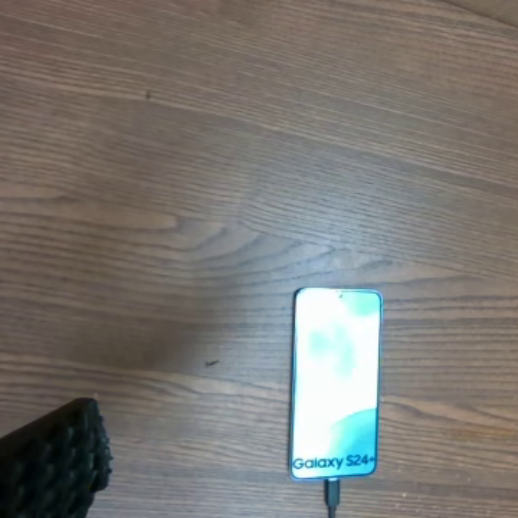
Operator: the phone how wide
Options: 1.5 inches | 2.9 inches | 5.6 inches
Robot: 2.9 inches
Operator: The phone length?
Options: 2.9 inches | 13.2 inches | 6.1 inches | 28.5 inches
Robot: 6.1 inches
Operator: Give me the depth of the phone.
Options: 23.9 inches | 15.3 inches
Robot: 15.3 inches
